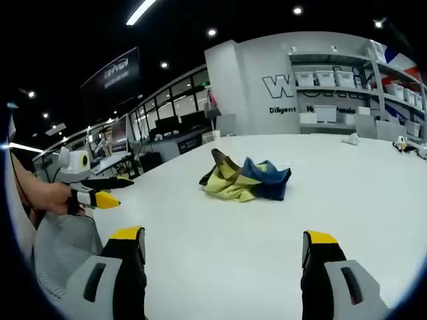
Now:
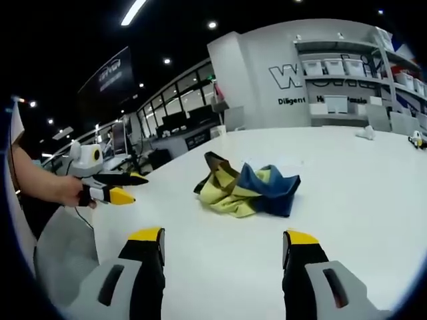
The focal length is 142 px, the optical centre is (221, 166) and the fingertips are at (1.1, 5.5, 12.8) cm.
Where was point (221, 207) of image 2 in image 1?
[226, 193]
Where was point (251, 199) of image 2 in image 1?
[252, 187]
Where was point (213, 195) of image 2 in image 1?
[218, 185]
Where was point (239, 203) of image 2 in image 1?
[242, 190]
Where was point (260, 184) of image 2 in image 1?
[260, 173]
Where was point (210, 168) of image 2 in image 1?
[216, 162]
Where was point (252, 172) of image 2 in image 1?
[253, 164]
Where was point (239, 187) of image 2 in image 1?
[243, 176]
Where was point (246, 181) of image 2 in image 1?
[248, 170]
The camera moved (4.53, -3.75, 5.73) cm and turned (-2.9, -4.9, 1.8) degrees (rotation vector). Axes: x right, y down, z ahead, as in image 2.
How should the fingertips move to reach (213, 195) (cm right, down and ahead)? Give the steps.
In image 1: (218, 185)
Lens distortion: small
With the camera's turn undone = (218, 185) rotated by (2.9, 4.9, -1.8) degrees = (231, 178)
Parallax in x = 231 - 213 = 18 px
Pixels from centre = 231 - 221 = 10 px
Depth = (focal length * move right - pixels from centre * move ahead) / parallax = (142 * 4.53 - 10 * 5.73) / 18 = (643.26 - 57.3) / 18 = 585.96 / 18 = 32.6 cm
Right of the camera = (x - centre x) * depth / focal length = (213 - 221) * 32.6 / 142 = -1.8 cm
Down from the camera = (y - centre y) * depth / focal length = (195 - 166) * 32.6 / 142 = 6.7 cm
Offset = (right, down, depth) - fingertips = (-1.8, 6.7, 32.6) - (1.1, 5.5, 12.8) = (-2.9, 1.2, 19.8) cm
If I closed now, would that point be between the fingertips? no
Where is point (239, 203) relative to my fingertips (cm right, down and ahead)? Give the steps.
In image 1: (242, 190)
Lens distortion: small
With the camera's turn undone = (242, 190) rotated by (2.9, 4.9, -1.8) degrees = (255, 182)
Parallax in y = 182 - 203 = -21 px
Pixels from centre = 182 - 166 = 16 px
Depth = (focal length * move down - pixels from centre * move ahead) / parallax = (142 * (-3.75) - 16 * 5.73) / (-21) = (-532.5 - 91.68) / (-21) = -624.18 / (-21) = 29.7 cm
Right of the camera ≈ 4.0 cm
Down from the camera ≈ 8.0 cm
Offset = (right, down, depth) - fingertips = (4.0, 8.0, 29.7) - (1.1, 5.5, 12.8) = (2.9, 2.5, 16.9) cm
If I closed now, would that point be between the fingertips? no
